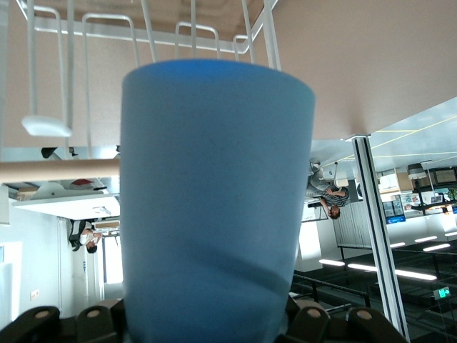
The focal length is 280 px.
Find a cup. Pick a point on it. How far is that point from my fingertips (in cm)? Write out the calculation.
Where the fingertips would meet: at (213, 279), depth ≈ 16.4 cm
Cup: at (211, 201), depth ≈ 8.2 cm
Ahead = object depth - fingertip depth = 8.2 - 16.4 = -8.2 cm
Right of the fingertips ≈ 0.4 cm
Down from the fingertips ≈ -5.4 cm
Total distance = √(ahead² + right² + down²) = √((-8.2)² + 0.4² + (-5.4)²) = 9.8 cm
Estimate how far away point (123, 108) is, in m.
0.091
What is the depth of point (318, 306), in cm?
11.6
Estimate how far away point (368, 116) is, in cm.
71.5
